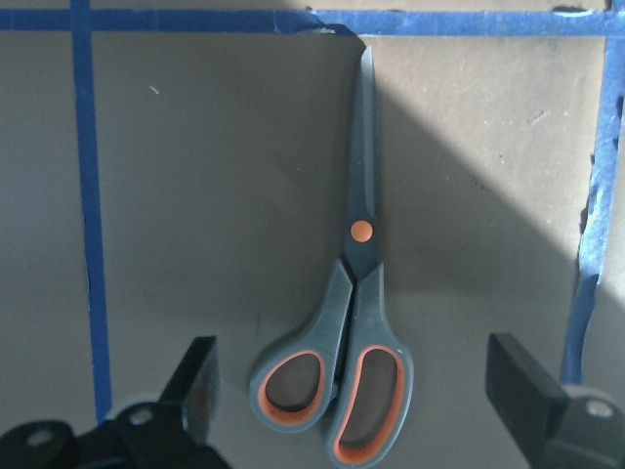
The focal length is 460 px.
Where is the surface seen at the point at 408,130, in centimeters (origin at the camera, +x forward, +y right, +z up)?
(20.7, 4.0, 4.7)

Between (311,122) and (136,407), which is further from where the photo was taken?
(311,122)

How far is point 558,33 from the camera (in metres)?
0.193

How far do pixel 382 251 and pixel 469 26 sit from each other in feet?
0.348

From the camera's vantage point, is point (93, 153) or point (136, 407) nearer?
point (136, 407)

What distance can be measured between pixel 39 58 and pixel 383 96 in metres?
0.165

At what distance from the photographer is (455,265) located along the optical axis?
0.709ft

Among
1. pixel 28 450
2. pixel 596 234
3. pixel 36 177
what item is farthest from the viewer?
pixel 36 177

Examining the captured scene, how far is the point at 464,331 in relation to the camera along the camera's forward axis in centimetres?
22.2

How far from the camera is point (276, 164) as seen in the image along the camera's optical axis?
216mm

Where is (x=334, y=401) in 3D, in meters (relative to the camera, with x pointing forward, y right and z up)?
(0.234, 0.007, -0.086)

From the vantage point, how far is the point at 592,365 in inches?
8.61

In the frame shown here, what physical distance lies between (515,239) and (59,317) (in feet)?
0.772

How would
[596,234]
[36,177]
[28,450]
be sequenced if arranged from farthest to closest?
[36,177] → [596,234] → [28,450]

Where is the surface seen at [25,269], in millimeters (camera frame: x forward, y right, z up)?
(240, -155, -19)

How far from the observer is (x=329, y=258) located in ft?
0.729

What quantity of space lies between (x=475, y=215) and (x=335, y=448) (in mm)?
137

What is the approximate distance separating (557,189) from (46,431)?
206 millimetres

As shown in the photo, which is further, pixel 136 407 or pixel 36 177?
pixel 36 177

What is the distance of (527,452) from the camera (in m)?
0.111

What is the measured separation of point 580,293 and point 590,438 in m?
0.139

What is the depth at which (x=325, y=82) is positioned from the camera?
0.207 m

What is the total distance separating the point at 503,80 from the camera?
19.9 centimetres
